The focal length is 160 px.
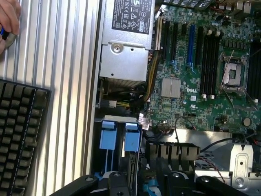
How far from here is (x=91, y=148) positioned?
206 millimetres

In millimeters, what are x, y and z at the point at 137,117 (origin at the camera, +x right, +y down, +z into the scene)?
(14, 33, 305)

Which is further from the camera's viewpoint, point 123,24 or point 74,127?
point 74,127

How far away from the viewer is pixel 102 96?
23.9 cm

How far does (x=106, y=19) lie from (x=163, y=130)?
0.255 m

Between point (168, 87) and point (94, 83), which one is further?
point (168, 87)

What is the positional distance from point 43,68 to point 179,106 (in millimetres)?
321

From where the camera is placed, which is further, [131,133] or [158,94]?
[158,94]

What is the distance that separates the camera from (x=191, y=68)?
369mm

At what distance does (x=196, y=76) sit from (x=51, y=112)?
0.345 metres

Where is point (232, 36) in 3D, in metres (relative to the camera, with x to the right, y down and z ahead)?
(0.245, -0.151, 0.380)

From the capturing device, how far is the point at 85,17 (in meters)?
0.370

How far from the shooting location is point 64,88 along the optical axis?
366 millimetres

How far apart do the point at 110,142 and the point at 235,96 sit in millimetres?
335

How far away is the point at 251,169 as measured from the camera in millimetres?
307

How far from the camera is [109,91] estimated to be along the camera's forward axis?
0.950 ft

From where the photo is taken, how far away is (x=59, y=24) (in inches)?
14.28
